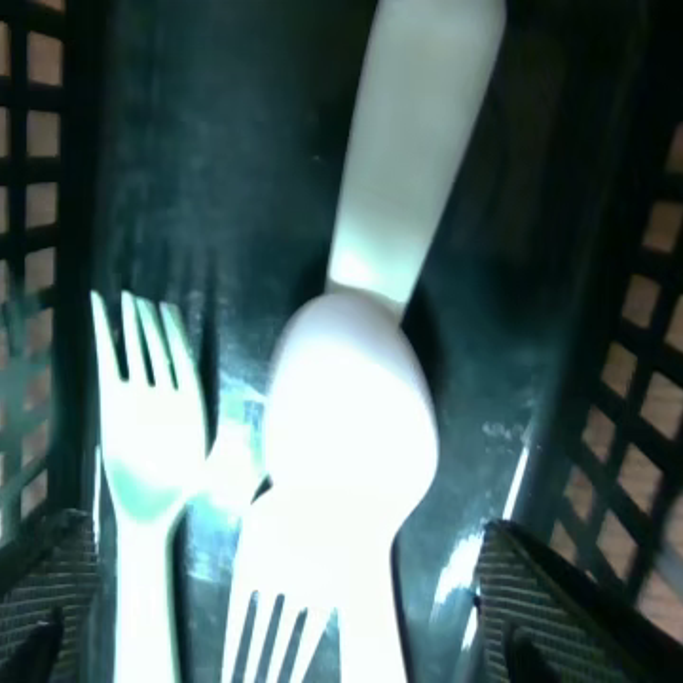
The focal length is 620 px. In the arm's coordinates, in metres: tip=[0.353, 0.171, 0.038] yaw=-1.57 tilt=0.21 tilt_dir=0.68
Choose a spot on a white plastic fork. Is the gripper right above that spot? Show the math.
White plastic fork: pixel (150, 406)
Spot straight below the gripper: (296, 500)
Offset right in the image ≈ -0.034 m
Offset up in the image ≈ 0.009 m
Image right, in the arm's axes = (cos(yaw), sin(yaw)) = (cos(-1.57), sin(-1.57)) = (0.001, -1.000)
Image up, in the arm's axes = (-sin(yaw), cos(yaw)) = (1.000, 0.001)
Move = offset right × image right + offset up × image up = -0.034 × (0.001, -1.000) + 0.009 × (1.000, 0.001) = (0.009, 0.034) m
Goal = tip + move = (0.353, 0.171) + (0.009, 0.034) = (0.362, 0.205) m
Length of the move = √(0.009² + 0.034²) = 0.035 m
Lined up (within 0.02 m)? 0.035 ≥ 0.02, so no
